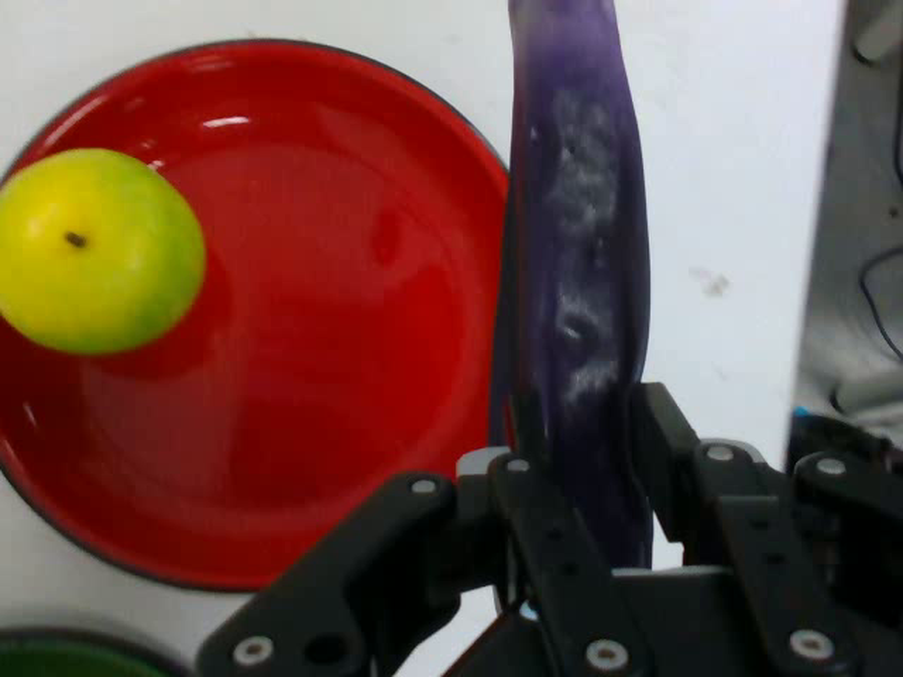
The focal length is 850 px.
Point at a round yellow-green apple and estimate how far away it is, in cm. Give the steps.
Pixel: (98, 253)
Edges: (102, 148), (102, 353)
Apparent span = 353 - 148 = 205 px
Physical span ~ 8.1 cm
Distance from the camera = focal length * physical span / apparent span = 850 * 8.1 / 205 = 33.6 cm
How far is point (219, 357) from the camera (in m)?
0.386
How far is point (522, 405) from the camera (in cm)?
18.3
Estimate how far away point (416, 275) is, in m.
0.401
